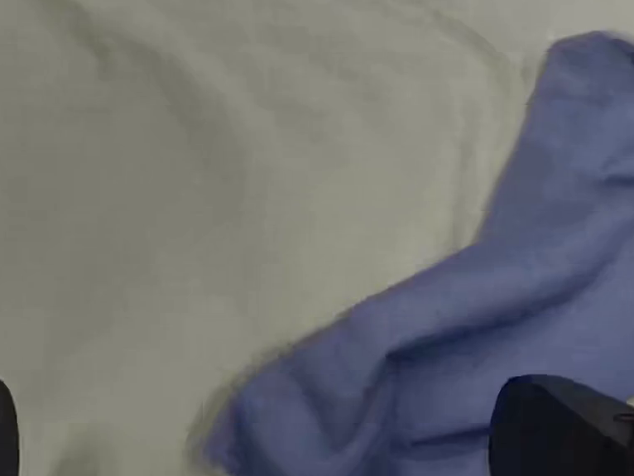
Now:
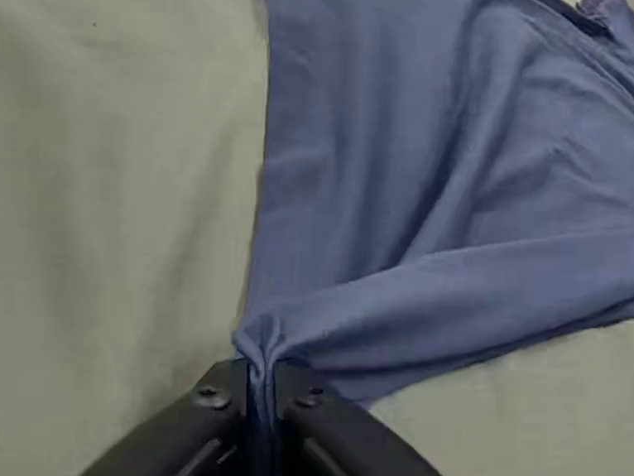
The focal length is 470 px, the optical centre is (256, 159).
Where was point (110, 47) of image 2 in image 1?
[307, 119]
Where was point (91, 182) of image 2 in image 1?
[284, 272]
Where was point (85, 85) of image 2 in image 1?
[281, 160]
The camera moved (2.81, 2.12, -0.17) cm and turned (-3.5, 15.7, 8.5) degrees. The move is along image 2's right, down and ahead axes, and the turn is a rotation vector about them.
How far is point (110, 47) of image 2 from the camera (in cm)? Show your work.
Same point in image 1: (307, 119)
Lens distortion: too large to triangulate
Depth by eye ≈ 19.8 cm
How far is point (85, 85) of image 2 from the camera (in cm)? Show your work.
Same point in image 1: (281, 160)
Lens distortion: too large to triangulate
Depth by eye ≈ 18.0 cm
